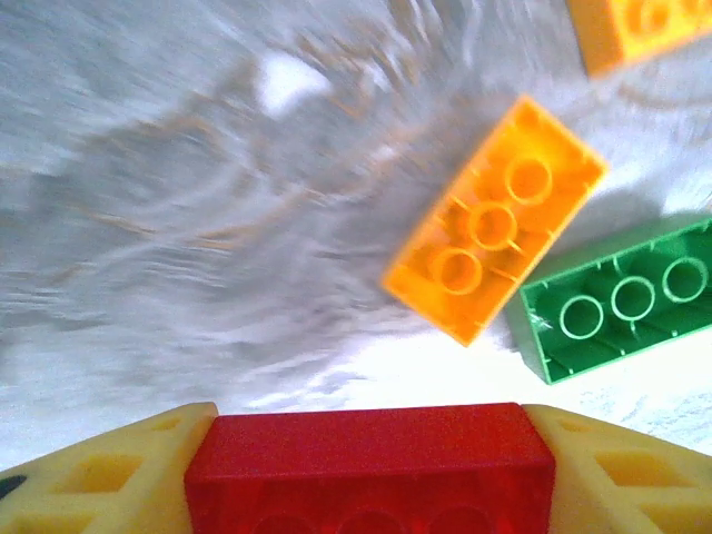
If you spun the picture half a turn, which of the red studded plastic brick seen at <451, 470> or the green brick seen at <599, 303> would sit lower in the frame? The green brick
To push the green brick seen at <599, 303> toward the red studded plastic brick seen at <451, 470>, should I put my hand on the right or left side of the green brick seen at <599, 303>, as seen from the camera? Right
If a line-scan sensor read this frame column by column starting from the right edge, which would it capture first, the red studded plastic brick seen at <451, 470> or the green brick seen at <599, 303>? The green brick
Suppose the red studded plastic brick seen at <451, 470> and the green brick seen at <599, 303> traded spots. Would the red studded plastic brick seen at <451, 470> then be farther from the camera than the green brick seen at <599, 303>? Yes
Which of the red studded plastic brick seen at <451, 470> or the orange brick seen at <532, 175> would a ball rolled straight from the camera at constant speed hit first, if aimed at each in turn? The red studded plastic brick
